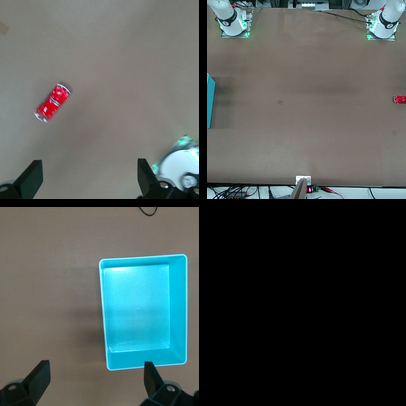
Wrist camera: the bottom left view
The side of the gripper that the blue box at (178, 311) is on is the right.
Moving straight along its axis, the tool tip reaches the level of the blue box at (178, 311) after 13 in.
